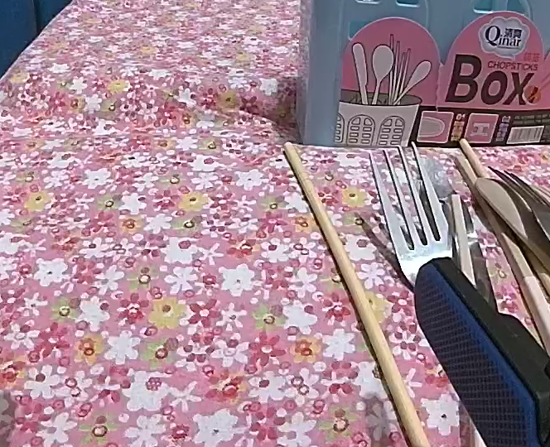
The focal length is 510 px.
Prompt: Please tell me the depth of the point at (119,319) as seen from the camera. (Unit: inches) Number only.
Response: 6.5

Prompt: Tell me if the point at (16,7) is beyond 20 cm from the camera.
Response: Yep

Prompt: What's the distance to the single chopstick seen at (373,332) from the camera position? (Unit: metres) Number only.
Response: 0.168

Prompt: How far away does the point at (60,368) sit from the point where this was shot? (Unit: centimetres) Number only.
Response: 14.8

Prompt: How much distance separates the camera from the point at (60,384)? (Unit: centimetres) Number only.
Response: 14.4

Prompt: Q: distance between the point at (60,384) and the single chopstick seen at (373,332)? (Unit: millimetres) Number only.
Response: 101

